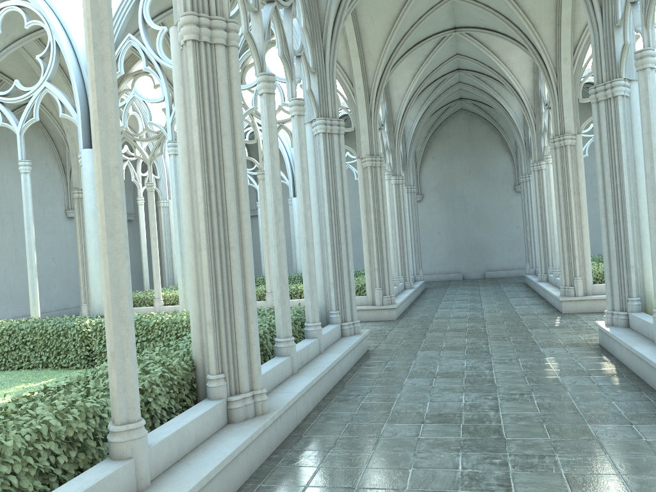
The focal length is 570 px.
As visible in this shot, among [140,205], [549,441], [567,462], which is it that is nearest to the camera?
[567,462]

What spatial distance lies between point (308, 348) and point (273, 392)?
1594mm

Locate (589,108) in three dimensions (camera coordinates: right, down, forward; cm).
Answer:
(1137, -598, 2474)

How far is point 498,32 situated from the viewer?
1469cm

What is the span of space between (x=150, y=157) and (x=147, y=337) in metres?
7.72

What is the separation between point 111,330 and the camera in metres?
3.73

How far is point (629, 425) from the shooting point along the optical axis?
534 centimetres

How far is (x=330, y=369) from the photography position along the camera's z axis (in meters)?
7.57

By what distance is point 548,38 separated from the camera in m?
12.8

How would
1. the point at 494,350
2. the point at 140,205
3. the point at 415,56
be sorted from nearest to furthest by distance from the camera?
the point at 494,350, the point at 415,56, the point at 140,205

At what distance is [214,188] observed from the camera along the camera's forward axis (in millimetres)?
5184

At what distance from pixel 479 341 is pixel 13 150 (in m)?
17.1

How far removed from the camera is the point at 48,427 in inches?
144

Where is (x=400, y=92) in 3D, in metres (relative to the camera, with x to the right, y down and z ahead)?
(2.29, -4.86, 18.01)

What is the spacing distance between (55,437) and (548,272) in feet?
53.2

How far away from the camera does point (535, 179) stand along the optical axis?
17.7m

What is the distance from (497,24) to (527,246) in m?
9.37

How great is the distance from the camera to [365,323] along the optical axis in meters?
13.6

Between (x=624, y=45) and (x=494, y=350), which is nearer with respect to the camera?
(x=624, y=45)

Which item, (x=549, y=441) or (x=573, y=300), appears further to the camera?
(x=573, y=300)

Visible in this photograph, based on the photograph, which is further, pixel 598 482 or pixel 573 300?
pixel 573 300

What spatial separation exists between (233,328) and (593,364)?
529cm

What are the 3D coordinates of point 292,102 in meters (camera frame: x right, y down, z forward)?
(-0.51, -2.07, 8.20)
